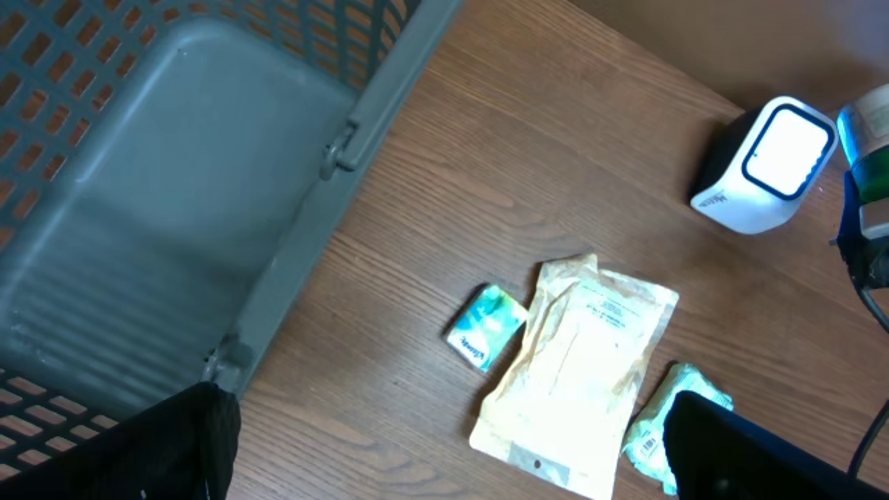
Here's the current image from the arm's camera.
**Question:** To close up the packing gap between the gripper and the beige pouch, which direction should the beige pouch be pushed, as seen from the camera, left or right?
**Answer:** left

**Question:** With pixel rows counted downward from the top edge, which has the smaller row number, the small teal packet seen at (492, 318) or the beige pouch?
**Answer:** the small teal packet

